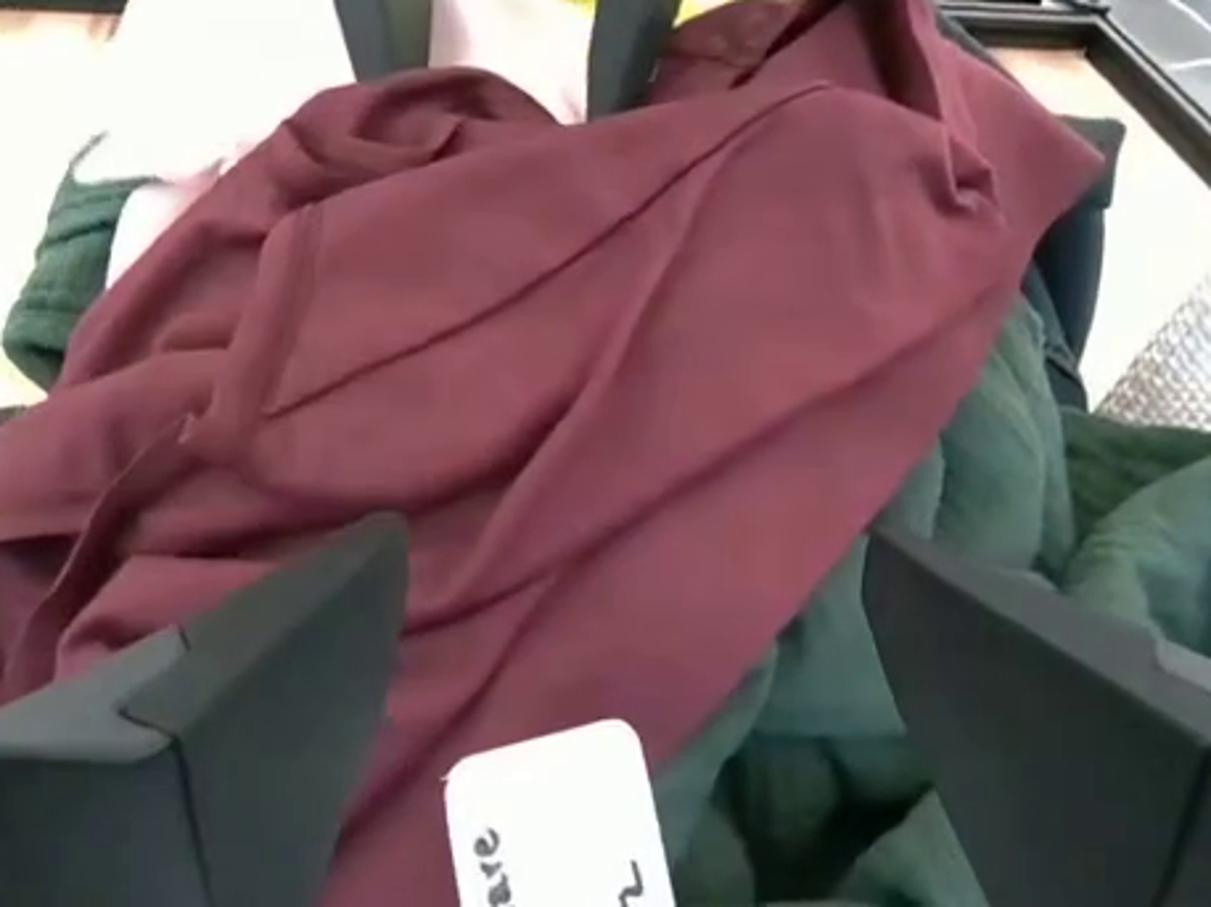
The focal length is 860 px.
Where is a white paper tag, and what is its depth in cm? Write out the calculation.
Position in the image: (546, 797)
Opposite edges: (453, 848), (653, 810)
Apparent size = √((653 − 453)² + (848 − 810)²) = 204 px
True size ≈ 3.0 cm
Distance = focal length × true size / apparent size = 860 × 3.0 / 204 = 12.6 cm
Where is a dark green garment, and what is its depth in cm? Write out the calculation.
Position in the image: (70, 257)
Opposite edges: (26, 374), (102, 183)
Apparent size = √((102 − 26)² + (374 − 183)²) = 206 px
True size ≈ 4.8 cm
Distance = focal length × true size / apparent size = 860 × 4.8 / 206 = 20.0 cm
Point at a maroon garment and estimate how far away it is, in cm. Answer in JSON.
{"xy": [604, 339], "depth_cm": 15.4}
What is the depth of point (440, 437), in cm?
14.6
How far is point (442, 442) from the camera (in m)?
0.146
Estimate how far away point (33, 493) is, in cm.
15.5
